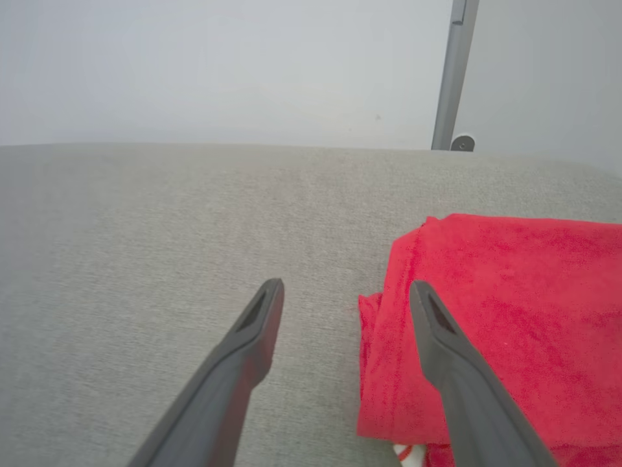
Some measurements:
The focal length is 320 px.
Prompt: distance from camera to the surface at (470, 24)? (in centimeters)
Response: 46.3cm

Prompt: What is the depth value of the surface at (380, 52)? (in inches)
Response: 19.3in

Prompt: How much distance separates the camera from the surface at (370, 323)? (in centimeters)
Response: 20.5cm

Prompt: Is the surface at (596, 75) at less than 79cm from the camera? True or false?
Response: true

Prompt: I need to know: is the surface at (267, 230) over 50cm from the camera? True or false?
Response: false

